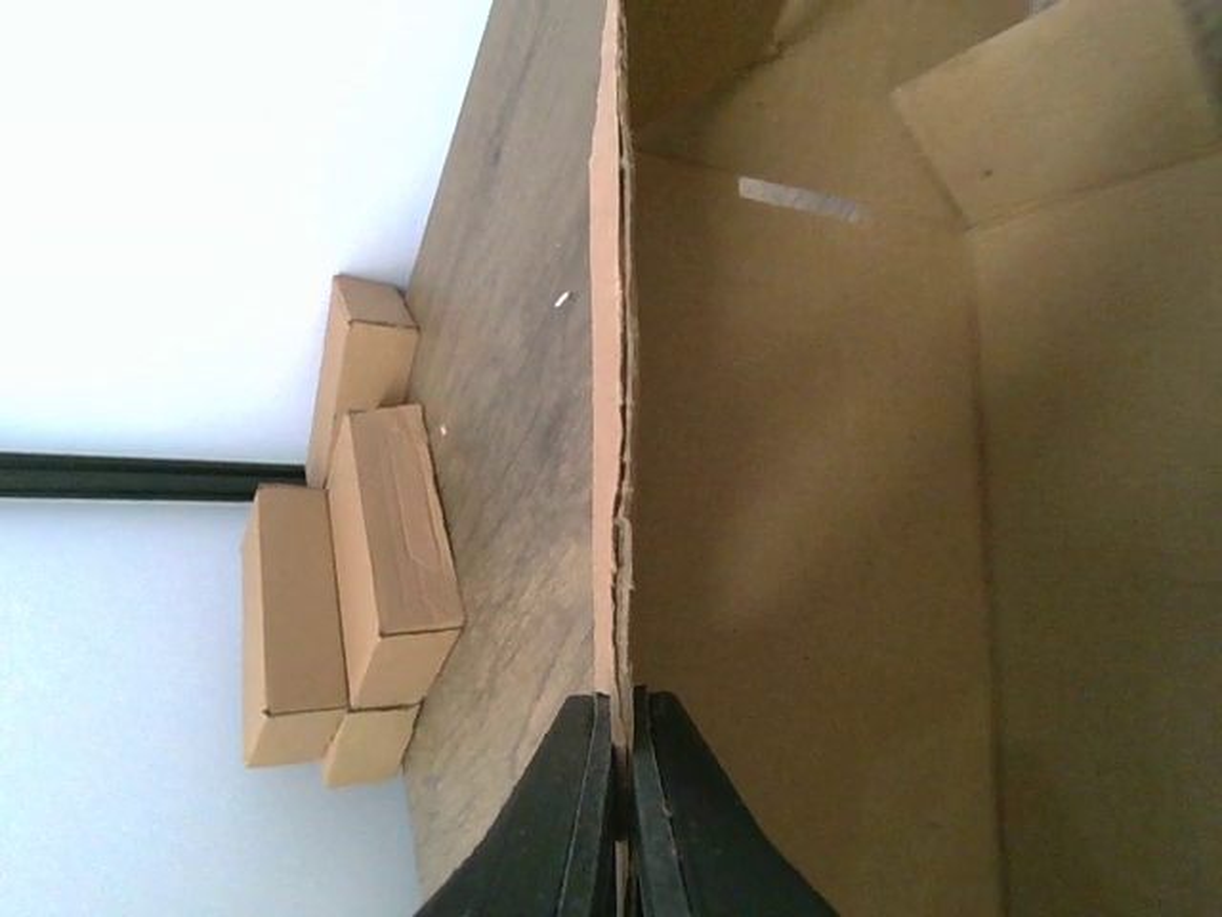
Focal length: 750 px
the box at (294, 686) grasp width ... 6.8 cm
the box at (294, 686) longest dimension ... 20.0 cm
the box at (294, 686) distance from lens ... 48.3 cm
